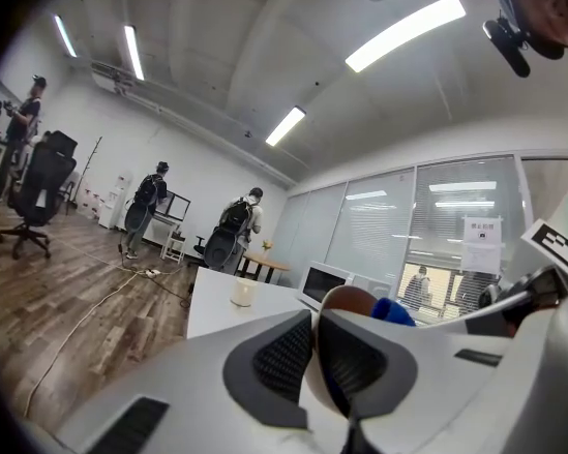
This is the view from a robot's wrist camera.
Estimate how far from the lens the white table seen at (211, 308) is. Reply in plain English. -> 1.5 ft or so.
How far does the camera sit from the microwave seen at (326, 279)? Reply in plain English. -> Roughly 2.5 ft.
For this image, determine the depth of the cup seen at (242, 293). Reply in plain English. -> 1.8 ft, roughly.
Estimate how far from the lens the point at (355, 94) is. Reply in plain English. -> I'd estimate 6.3 ft.
